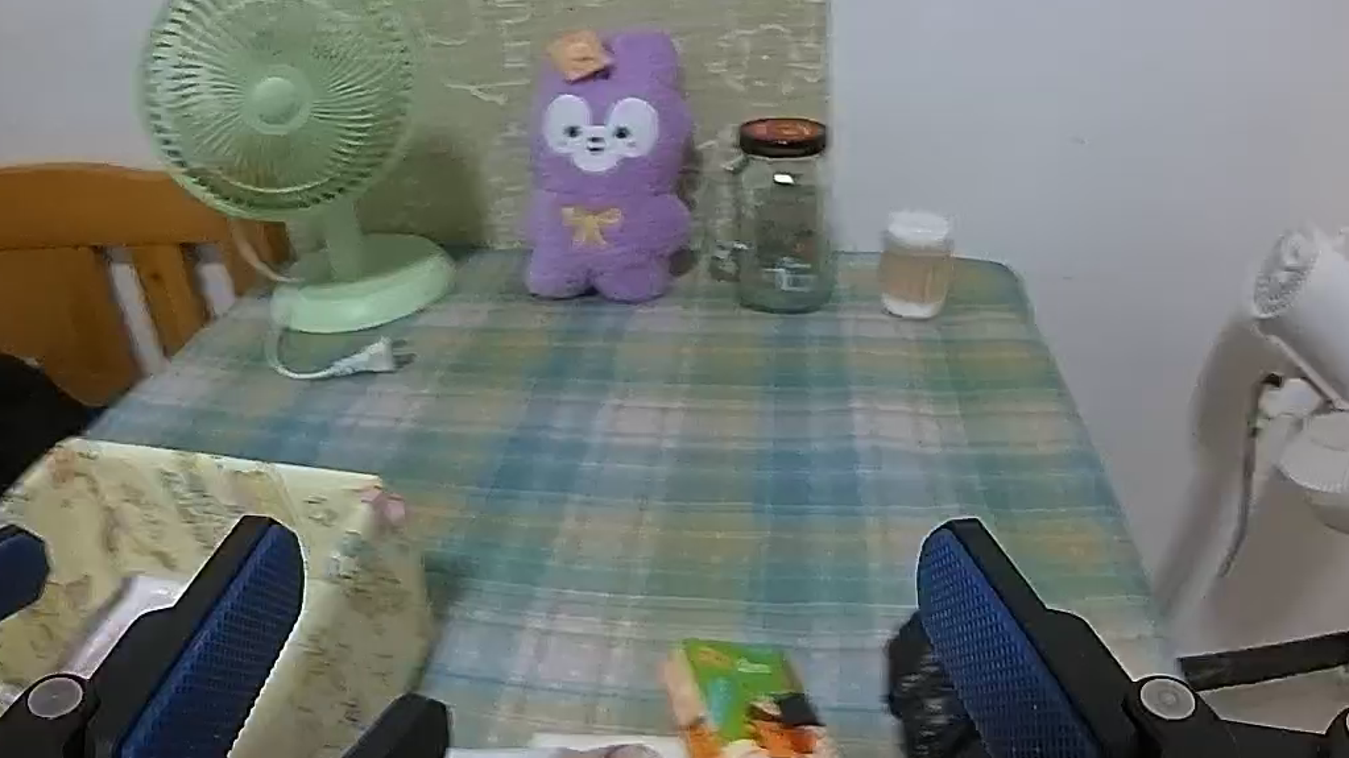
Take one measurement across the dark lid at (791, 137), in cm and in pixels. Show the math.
True span ≈ 6.6 cm
Edges: (739, 137), (827, 137)
Span in pixels = 827 - 739 = 88 px
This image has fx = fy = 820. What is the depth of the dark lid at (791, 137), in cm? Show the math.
Depth = focal length · true span / span in pixels = 820 · 6.6 / 88 = 61.5 cm
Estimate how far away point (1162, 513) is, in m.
0.780
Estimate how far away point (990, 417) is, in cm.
48.6
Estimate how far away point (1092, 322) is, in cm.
70.3
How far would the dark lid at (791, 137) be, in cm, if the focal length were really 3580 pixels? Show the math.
Depth = focal length · true span / span in pixels = 3580 · 6.6 / 88 = 268.5 cm
